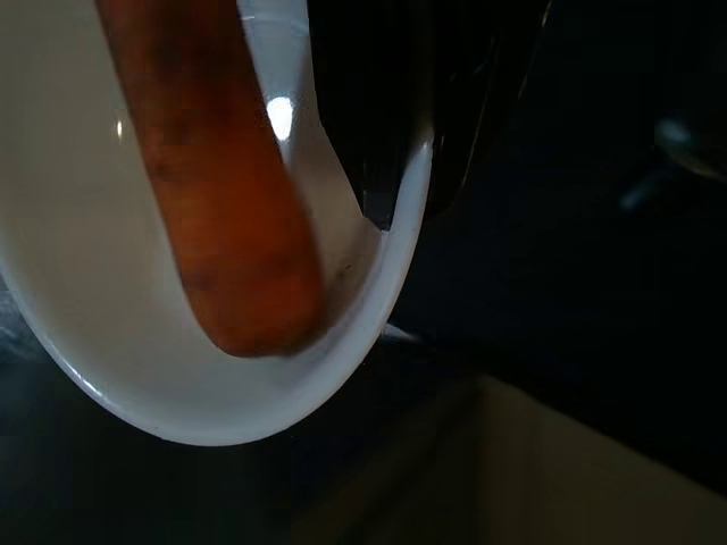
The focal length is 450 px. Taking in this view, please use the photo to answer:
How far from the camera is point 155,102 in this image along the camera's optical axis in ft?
0.319

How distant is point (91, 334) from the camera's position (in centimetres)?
12.9

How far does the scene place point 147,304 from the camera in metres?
0.143

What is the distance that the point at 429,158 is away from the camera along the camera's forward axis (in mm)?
70

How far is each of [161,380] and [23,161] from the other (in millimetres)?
78

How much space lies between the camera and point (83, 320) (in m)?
0.130

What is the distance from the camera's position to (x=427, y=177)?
2.79 inches

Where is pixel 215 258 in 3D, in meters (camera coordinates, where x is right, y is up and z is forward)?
(-0.034, 0.005, 0.102)

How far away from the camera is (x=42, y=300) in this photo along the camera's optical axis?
0.415ft

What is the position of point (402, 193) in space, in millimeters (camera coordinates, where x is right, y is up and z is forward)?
(6, 14, 74)

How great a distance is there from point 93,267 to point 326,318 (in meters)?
0.083

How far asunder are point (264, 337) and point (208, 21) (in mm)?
72

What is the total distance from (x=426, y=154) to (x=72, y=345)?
0.366 ft

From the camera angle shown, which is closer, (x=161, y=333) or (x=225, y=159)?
(x=225, y=159)

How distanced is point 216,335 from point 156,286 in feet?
0.163

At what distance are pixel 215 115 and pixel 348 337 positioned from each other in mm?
57

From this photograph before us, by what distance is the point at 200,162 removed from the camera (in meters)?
0.099

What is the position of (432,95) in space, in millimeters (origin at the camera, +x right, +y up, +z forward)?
(10, 27, 65)

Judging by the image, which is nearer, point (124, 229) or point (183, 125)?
point (183, 125)

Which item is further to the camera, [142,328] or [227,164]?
[142,328]

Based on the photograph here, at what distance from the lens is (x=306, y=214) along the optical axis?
11.6 cm
